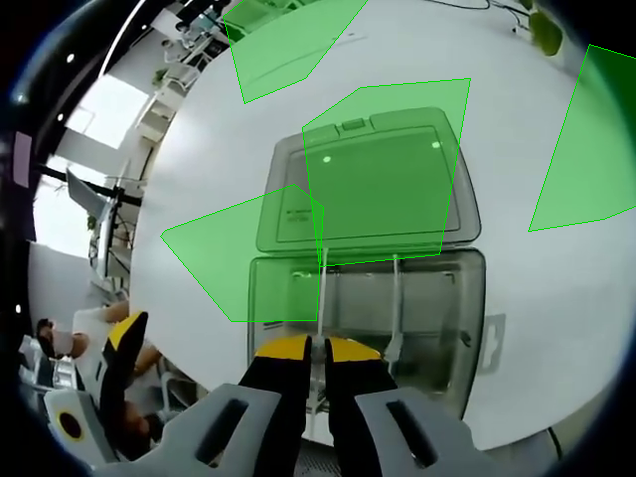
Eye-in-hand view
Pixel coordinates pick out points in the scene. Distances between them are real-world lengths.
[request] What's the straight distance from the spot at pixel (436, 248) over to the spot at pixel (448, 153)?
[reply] 75 millimetres
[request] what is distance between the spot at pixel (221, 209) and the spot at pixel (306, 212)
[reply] 156 millimetres
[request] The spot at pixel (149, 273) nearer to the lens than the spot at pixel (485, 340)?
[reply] no
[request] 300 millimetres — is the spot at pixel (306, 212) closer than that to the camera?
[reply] yes
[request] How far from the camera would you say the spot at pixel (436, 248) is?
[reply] 105 millimetres
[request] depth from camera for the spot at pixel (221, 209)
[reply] 261 millimetres
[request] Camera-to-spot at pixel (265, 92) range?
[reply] 286 millimetres
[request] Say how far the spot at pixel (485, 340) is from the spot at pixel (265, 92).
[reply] 417 millimetres
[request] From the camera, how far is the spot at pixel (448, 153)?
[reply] 121 millimetres
